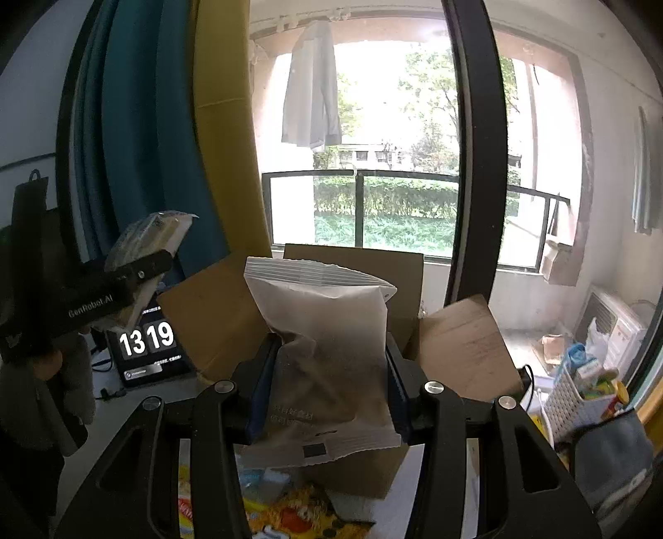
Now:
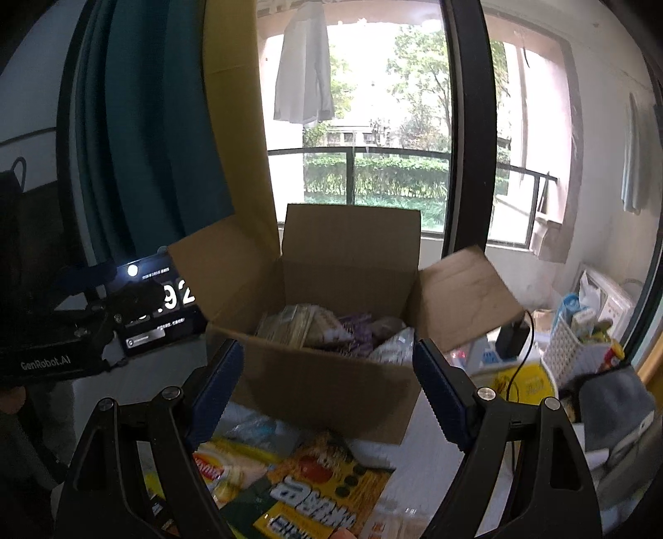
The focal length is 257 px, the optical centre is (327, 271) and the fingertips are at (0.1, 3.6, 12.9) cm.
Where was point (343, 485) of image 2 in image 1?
[321, 536]
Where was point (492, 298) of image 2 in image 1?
[489, 362]
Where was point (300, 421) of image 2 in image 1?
[287, 470]
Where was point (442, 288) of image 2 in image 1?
[440, 344]
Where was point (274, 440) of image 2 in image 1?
[260, 486]
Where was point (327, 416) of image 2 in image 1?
[313, 467]
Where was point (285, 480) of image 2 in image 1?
[265, 529]
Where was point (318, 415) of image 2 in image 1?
[303, 469]
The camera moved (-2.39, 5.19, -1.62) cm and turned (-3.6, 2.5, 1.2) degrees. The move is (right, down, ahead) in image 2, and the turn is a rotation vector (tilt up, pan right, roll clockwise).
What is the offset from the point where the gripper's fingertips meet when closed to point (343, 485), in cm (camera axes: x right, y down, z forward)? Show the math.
Match in image 1: (321, 536)
Lens distortion: too large to triangulate
Estimated depth: about 18.6 cm
Right of the camera: about 1.6 cm
Down from the camera: about 21.2 cm
Offset = (right, down, depth) - fingertips = (1.6, 21.2, 18.6) - (0.1, 3.6, 12.9) = (1.5, 17.6, 5.7) cm
Would closing now pinch that exact spot? no
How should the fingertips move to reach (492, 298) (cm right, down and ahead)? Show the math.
Match in image 1: (489, 362)
Lens distortion: too large to triangulate
Estimated depth: about 25.8 cm
Right of the camera: about 19.6 cm
Down from the camera: about 3.2 cm
Offset = (right, down, depth) - fingertips = (19.6, 3.2, 25.8) - (0.1, 3.6, 12.9) = (19.5, -0.4, 12.9) cm
Would closing now pinch that exact spot? no
